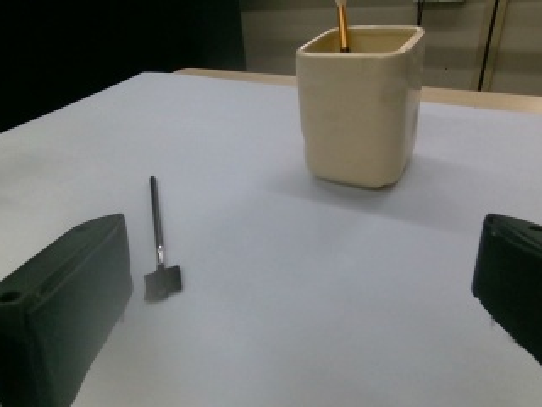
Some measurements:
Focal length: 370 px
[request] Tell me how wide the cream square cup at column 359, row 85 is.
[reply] ~88 mm
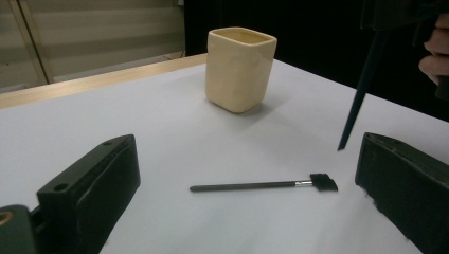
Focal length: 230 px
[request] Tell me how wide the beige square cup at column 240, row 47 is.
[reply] ~97 mm
